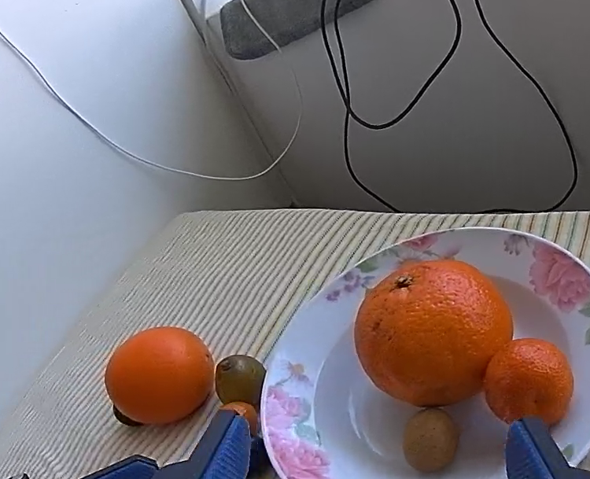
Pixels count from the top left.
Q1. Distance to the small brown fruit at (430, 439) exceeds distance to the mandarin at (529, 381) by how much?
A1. Looks like 2.7 cm.

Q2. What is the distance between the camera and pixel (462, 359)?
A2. Maybe 18.6 cm.

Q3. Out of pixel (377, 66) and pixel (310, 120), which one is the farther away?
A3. Pixel (310, 120) sits farther back.

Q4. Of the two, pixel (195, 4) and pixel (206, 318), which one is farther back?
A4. It's pixel (195, 4).

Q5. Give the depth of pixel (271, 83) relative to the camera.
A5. About 61.5 cm.

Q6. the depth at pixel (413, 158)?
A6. 56.8 cm from the camera.

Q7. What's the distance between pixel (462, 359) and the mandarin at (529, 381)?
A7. ~3.2 cm

